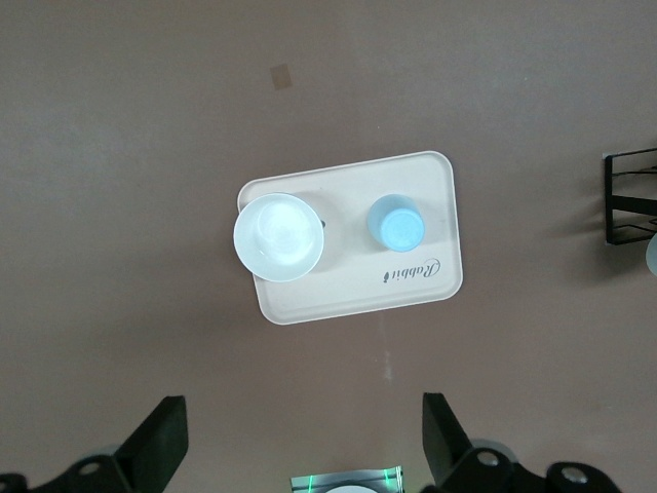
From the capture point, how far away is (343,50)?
0.53 metres

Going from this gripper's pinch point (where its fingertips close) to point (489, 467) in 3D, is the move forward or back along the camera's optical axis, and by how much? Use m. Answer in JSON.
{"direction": "back", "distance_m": 0.064}

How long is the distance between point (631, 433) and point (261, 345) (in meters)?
0.63

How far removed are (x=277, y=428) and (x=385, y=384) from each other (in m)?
0.19

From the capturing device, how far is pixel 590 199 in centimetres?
57.0

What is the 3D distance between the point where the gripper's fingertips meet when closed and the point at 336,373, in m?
0.49

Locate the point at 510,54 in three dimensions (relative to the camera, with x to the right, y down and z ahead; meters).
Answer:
(0.239, -0.262, 0.527)

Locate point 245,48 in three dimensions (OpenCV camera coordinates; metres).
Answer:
(-0.114, -0.268, 0.524)

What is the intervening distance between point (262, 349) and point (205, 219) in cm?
21.8

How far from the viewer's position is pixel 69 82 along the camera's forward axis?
533 millimetres

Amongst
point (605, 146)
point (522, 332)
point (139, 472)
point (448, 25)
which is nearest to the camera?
point (139, 472)

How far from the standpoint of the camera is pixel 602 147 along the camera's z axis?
1.818 feet

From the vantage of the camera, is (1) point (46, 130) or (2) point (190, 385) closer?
(1) point (46, 130)

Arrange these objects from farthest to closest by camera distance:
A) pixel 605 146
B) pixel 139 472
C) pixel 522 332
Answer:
pixel 522 332, pixel 605 146, pixel 139 472

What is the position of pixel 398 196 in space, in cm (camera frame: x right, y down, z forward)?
(9.4, -7.6, 56.0)

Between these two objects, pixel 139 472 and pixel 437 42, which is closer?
pixel 139 472

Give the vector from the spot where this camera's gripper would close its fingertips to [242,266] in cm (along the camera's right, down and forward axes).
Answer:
(-12.2, -3.9, 42.7)

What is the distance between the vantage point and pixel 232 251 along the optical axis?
586mm

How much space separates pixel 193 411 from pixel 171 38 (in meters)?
0.56

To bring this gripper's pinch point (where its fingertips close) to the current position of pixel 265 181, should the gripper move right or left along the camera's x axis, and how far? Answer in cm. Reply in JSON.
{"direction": "left", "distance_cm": 8.3}

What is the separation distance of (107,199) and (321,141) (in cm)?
32.0

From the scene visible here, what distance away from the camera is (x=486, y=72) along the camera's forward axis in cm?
53.2

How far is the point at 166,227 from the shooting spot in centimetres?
57.8

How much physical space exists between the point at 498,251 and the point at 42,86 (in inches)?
26.72

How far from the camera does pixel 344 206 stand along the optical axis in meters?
0.57

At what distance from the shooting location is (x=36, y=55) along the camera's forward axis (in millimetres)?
526
